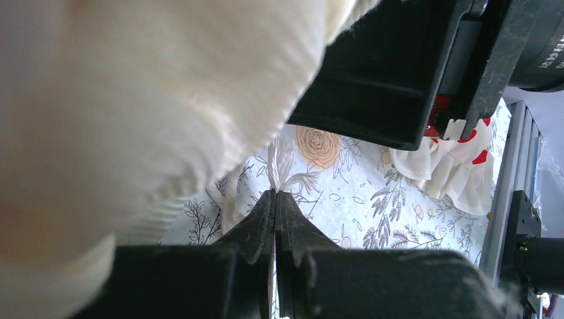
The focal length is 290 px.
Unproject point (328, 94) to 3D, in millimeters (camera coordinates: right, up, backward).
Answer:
(20, 30, -127)

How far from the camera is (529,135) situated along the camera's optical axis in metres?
0.491

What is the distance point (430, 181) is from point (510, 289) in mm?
177

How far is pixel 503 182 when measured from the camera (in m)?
0.390

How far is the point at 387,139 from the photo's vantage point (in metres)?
0.122

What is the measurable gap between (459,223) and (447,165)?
80mm

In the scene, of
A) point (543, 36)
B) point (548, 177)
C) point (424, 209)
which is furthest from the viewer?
point (548, 177)

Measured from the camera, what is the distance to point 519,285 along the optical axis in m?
0.323

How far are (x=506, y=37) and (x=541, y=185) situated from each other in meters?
0.512

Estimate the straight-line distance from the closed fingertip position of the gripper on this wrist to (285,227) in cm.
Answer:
5.7

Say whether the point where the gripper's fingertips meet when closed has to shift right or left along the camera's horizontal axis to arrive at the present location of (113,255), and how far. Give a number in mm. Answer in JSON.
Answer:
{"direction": "left", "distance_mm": 18}

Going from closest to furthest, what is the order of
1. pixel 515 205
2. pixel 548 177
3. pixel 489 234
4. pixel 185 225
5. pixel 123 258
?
pixel 123 258
pixel 185 225
pixel 489 234
pixel 515 205
pixel 548 177

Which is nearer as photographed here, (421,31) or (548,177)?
(421,31)

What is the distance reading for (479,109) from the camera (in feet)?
0.363

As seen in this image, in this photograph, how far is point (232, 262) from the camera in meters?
0.034

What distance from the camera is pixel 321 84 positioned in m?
0.126

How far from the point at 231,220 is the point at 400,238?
0.154 metres

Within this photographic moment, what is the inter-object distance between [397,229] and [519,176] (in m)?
0.323

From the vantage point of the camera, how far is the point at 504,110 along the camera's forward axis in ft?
1.479

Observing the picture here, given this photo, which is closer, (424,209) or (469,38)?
(469,38)

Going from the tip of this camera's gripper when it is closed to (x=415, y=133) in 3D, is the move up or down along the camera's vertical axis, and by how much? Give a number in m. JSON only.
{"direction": "up", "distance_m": 0.031}

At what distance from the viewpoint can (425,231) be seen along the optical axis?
260mm

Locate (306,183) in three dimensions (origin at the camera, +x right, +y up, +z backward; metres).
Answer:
(0.016, -0.014, -0.194)

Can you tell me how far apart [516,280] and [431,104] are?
1.108 ft

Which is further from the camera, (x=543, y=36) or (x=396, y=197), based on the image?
(x=396, y=197)

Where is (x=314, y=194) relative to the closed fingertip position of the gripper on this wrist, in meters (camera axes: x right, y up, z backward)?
(0.024, -0.003, -0.047)

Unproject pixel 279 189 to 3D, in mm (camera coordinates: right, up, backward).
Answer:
(-2, -17, -180)
